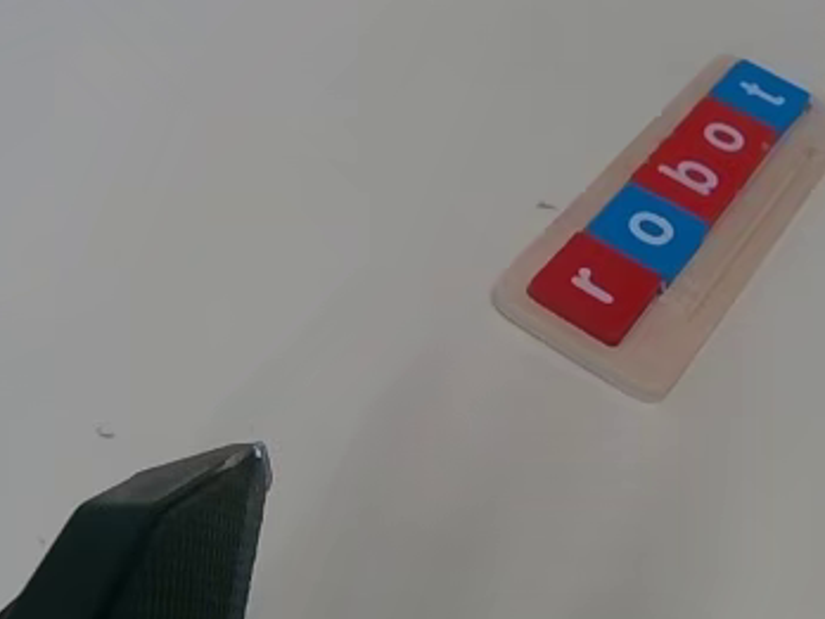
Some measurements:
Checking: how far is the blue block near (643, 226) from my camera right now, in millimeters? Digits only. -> 291
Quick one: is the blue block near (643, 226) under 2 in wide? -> yes
